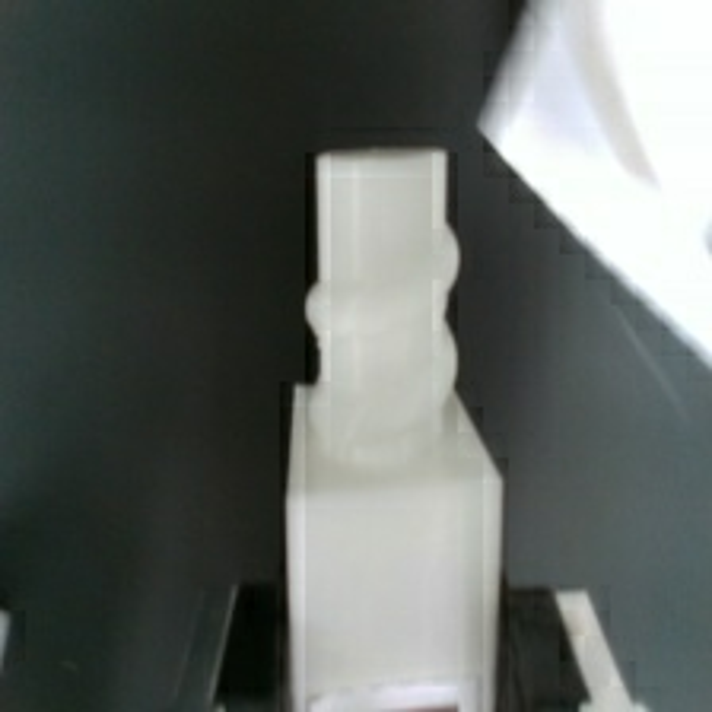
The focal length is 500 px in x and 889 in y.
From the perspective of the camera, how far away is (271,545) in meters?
0.125

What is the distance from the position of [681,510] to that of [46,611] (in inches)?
6.26

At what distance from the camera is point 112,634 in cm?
12.8

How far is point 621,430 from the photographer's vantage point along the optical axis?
4.75 inches

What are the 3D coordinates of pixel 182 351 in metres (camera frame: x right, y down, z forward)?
(-0.042, 0.000, 0.118)

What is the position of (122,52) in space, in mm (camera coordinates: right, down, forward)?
(-51, -36, 109)

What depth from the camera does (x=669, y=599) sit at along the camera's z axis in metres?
0.127

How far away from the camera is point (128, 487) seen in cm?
12.3

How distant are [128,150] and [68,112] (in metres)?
0.014

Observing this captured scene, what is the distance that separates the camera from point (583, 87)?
10.9cm

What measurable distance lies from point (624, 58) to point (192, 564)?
0.120 m

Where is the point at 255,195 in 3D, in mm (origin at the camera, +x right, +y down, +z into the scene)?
(-24, -20, 113)

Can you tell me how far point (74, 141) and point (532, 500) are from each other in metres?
0.115

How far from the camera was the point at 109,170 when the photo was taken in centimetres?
11.2

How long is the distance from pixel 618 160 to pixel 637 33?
0.015 meters

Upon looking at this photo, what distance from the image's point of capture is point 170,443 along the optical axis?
121 millimetres

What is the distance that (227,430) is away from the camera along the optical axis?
121mm

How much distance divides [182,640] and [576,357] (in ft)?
0.343
